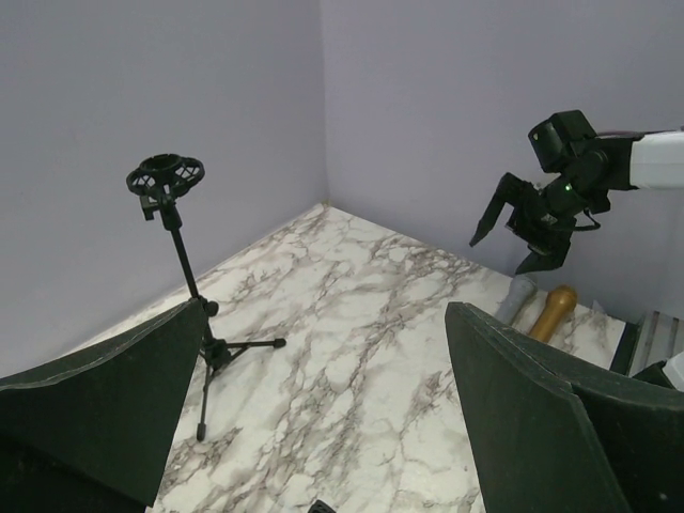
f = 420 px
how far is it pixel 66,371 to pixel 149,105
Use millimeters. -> 682
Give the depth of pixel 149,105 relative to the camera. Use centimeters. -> 65.9
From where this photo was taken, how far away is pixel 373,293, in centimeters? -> 80.5
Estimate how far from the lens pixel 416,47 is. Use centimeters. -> 78.1
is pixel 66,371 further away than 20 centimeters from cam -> nope
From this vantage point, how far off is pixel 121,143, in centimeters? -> 64.6
